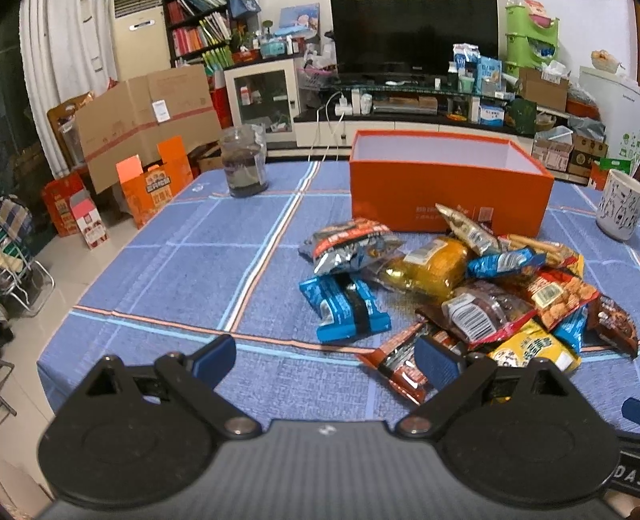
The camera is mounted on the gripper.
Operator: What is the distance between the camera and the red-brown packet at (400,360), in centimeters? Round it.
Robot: about 22 centimetres
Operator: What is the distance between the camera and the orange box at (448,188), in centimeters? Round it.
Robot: about 34 centimetres
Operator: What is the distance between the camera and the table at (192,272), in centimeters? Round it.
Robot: about 37 centimetres
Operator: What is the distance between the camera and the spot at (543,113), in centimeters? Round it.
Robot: about 120 centimetres
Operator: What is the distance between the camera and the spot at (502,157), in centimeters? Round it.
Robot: about 44 centimetres
